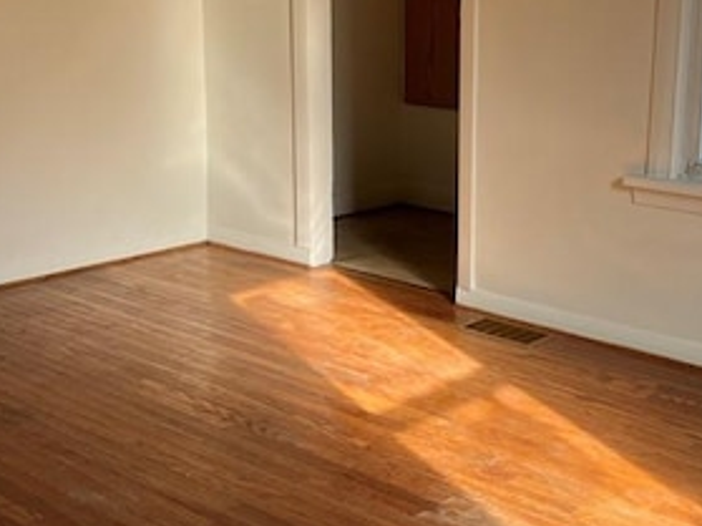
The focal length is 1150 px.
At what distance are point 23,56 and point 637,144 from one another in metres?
2.34

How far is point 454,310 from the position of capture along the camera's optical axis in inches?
165

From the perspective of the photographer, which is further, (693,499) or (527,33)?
(527,33)

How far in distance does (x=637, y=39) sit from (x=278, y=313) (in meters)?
1.61

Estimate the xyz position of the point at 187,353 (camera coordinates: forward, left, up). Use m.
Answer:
(3.81, 0.53, -0.29)

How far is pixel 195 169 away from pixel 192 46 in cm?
54

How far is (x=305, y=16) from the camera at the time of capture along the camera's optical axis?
14.8 feet

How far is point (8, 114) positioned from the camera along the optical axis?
174 inches

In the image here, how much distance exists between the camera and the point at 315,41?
4.57 m

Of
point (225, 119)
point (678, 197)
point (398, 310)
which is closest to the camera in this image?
point (678, 197)

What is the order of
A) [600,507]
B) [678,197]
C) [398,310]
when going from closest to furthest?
[600,507]
[678,197]
[398,310]

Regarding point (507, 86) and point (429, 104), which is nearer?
point (507, 86)

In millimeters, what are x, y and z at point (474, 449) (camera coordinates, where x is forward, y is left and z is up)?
(3063, -330, -493)

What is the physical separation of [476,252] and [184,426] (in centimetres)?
136

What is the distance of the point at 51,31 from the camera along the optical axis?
14.7ft

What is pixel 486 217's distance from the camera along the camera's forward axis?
4.08 meters

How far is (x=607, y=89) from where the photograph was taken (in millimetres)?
3604

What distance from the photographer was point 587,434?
3.14 m

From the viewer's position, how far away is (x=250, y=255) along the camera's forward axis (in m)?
4.96

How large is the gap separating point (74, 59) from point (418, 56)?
186cm

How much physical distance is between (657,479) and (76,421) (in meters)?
1.59

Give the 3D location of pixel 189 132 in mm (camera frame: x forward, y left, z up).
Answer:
(4997, 688, 566)

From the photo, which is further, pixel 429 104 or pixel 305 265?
pixel 429 104
